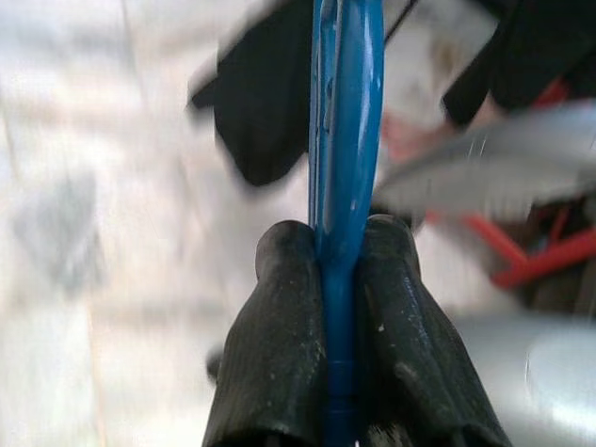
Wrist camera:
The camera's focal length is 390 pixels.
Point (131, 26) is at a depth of 94.0 centimetres.
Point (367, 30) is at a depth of 6.5 centimetres.
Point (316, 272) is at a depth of 7.2 centimetres.
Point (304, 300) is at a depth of 6.4 centimetres.
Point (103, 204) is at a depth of 79.6 centimetres.
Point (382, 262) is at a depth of 7.1 centimetres.
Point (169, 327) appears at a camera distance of 75.1 centimetres.
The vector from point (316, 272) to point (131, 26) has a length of 108.0 centimetres.
